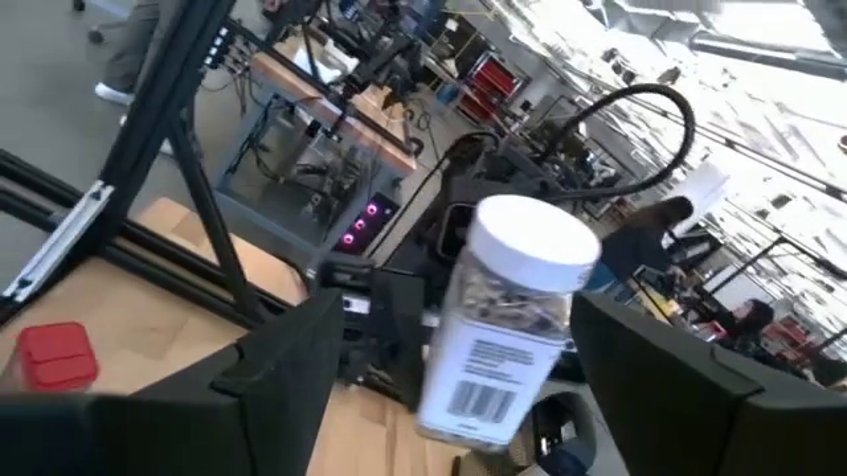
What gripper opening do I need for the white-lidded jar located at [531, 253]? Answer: 4.5 centimetres wide.
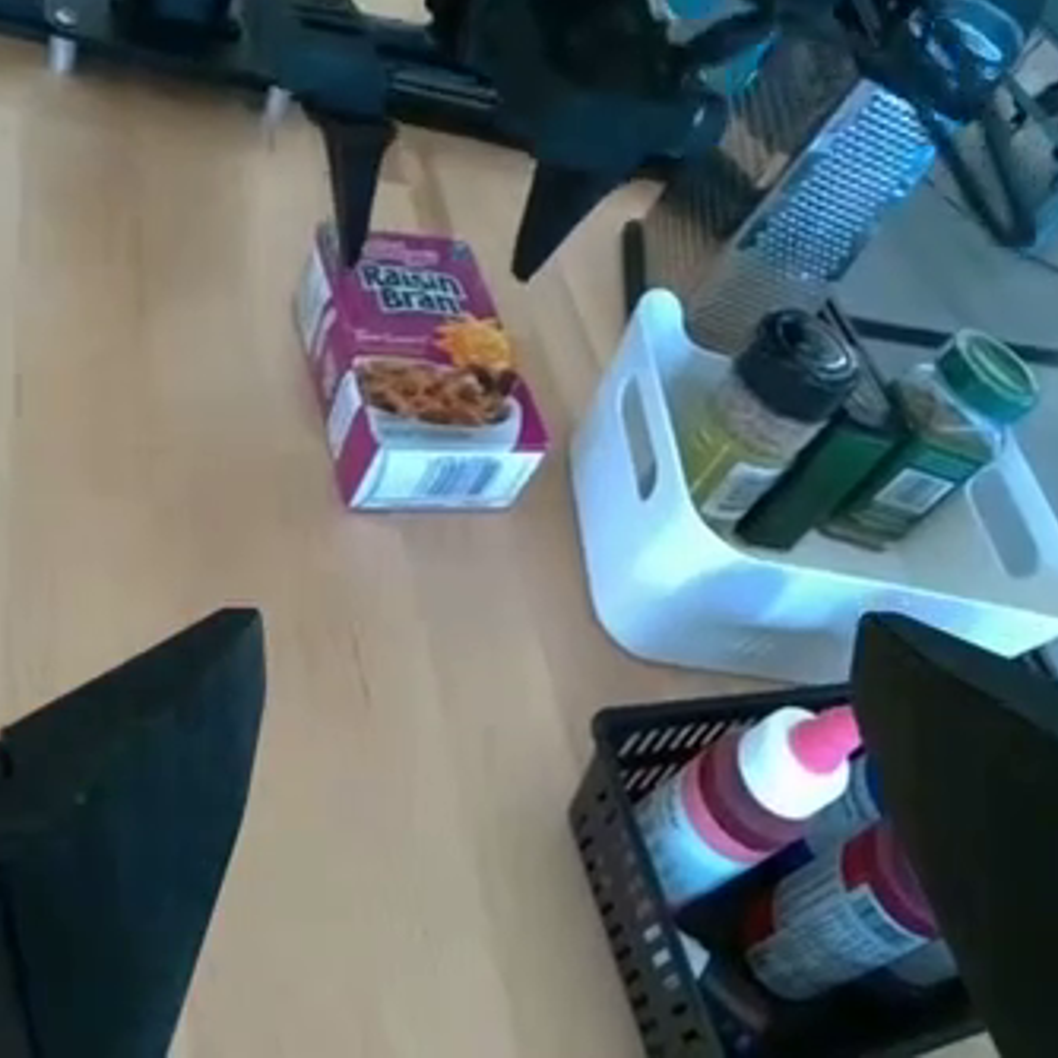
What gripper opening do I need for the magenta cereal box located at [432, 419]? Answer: 8.2 centimetres wide.
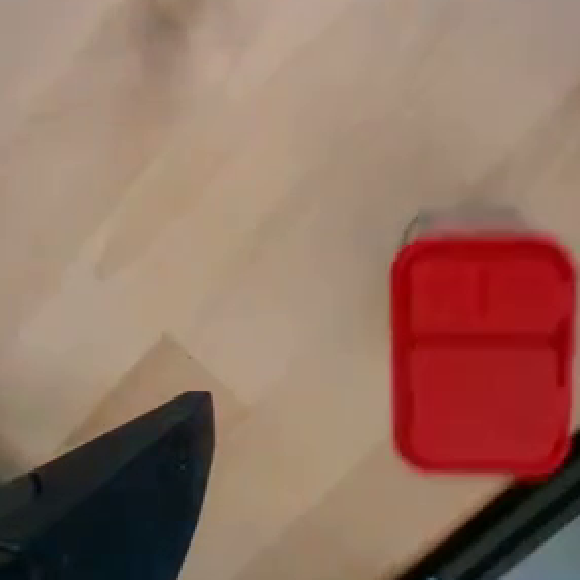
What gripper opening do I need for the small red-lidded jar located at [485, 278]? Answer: 4.6 centimetres wide.
